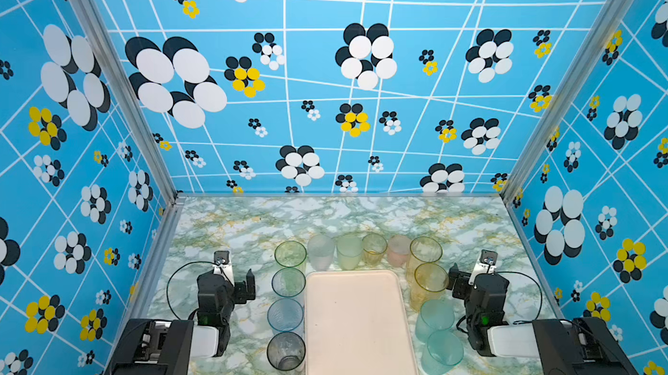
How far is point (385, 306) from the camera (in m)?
0.95
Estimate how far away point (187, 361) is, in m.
0.51
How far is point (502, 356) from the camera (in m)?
0.66
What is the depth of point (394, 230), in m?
1.13
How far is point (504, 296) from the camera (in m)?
0.71
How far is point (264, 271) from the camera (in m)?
1.04
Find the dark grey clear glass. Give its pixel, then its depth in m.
(286, 355), 0.864 m
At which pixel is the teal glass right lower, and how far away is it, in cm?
(441, 355), 87.3 cm
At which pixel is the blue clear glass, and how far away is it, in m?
(286, 314), 0.864 m
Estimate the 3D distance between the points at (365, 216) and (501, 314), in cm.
54.1
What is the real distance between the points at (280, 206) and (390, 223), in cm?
37.1
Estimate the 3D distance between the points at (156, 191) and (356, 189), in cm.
69.2
